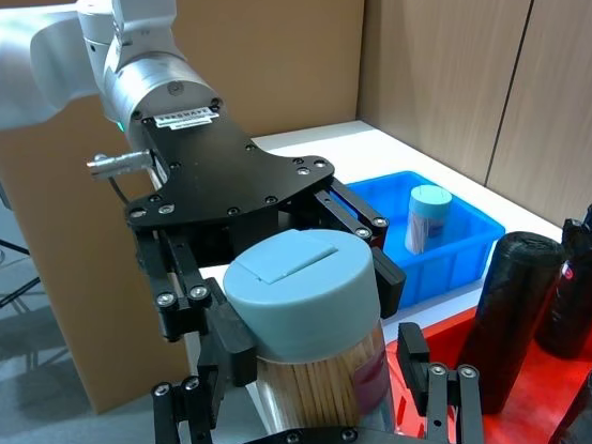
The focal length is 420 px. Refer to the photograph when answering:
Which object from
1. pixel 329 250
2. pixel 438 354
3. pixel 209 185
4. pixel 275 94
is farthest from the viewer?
pixel 275 94

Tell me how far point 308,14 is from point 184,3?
0.780ft

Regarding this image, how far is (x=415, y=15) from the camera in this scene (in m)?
0.74

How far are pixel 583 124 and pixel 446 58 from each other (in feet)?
0.84

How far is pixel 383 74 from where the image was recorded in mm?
861

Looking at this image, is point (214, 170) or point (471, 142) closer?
point (214, 170)

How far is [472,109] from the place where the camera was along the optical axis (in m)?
0.69

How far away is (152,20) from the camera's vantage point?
8.50 inches

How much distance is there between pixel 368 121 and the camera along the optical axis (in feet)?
3.12

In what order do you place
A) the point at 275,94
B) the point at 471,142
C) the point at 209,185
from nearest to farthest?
the point at 209,185 → the point at 471,142 → the point at 275,94

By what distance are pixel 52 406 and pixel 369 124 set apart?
1070mm

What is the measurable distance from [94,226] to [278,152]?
374 millimetres

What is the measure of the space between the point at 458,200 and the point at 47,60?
0.45 meters

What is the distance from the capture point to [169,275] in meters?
0.15

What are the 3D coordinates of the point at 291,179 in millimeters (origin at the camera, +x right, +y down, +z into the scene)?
(-2, -18, 174)

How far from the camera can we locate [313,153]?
0.81 metres

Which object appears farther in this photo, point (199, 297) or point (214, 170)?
point (214, 170)

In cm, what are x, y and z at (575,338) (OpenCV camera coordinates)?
(25.9, 10.8, 38.7)

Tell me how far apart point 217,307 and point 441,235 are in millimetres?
442

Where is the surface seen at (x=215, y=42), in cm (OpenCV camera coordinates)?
(-14.4, -32.3, 74.5)

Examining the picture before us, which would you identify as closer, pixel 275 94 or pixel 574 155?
pixel 574 155

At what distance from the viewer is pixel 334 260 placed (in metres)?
0.12

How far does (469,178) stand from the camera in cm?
73.2
